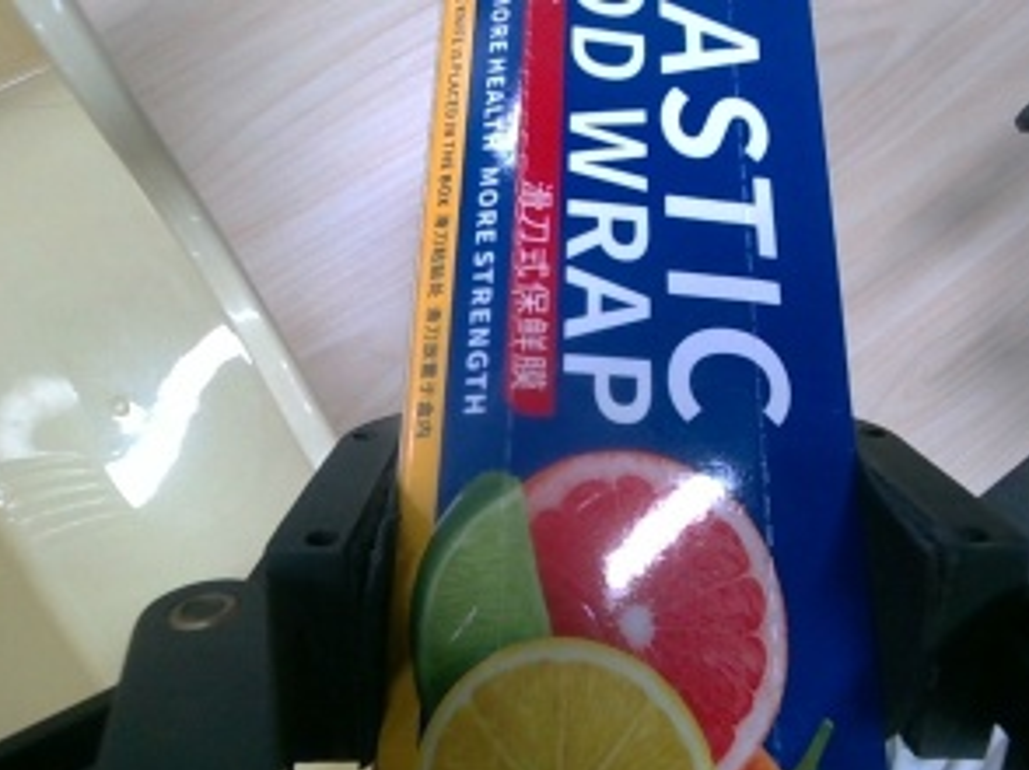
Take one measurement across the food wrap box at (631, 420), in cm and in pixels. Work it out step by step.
Actual span ≈ 5.2 cm
Edges: (407, 420), (852, 420)
Span in the image = 852 − 407 = 445 px
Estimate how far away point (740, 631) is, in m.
0.08
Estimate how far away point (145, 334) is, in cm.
33.8
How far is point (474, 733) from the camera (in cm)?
7.3
